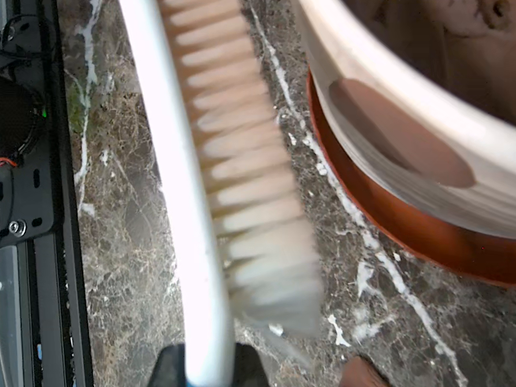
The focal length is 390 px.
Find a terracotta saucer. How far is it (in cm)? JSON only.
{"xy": [494, 260], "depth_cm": 20.7}
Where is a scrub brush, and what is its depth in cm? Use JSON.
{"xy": [240, 231], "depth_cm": 8.6}
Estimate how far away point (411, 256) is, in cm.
23.4
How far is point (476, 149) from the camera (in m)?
0.09
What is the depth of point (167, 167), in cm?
8.5
